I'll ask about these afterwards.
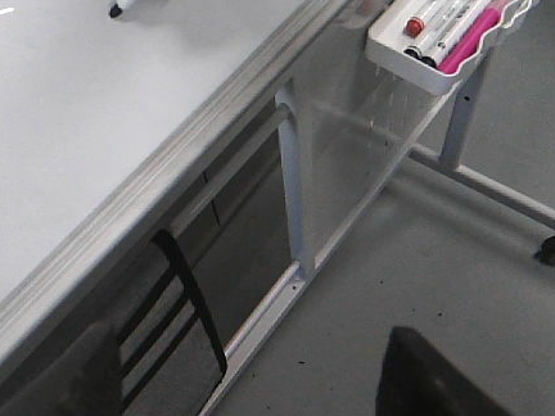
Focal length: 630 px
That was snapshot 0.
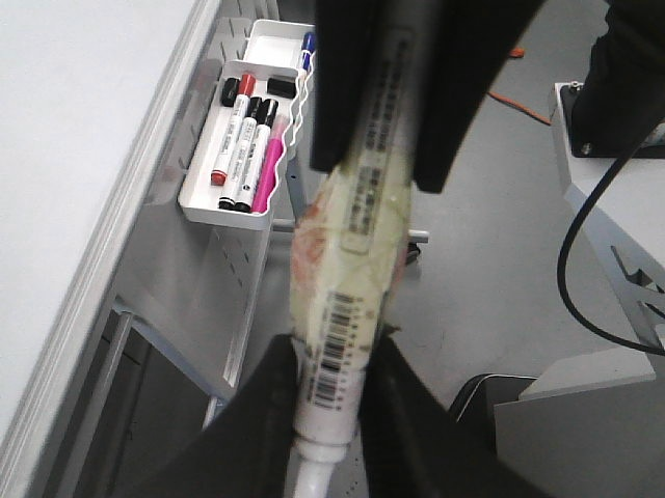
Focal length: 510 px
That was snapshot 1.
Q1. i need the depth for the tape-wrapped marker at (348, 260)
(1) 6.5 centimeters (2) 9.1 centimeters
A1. 2

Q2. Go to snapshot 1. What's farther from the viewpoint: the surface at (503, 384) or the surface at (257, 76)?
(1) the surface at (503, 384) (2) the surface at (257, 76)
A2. 1

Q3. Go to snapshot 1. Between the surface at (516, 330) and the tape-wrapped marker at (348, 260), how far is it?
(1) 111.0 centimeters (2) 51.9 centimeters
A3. 1

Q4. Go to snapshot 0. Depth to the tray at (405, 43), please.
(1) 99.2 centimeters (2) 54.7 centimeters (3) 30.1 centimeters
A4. 2

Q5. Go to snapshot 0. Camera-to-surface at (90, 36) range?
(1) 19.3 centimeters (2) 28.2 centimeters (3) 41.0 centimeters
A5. 2

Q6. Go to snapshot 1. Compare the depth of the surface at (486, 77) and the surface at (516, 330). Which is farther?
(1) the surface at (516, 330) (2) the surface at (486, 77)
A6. 1

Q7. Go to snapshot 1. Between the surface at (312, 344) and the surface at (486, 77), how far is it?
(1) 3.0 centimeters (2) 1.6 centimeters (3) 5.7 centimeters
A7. 3

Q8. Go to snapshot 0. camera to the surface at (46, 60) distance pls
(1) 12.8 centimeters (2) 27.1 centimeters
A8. 2

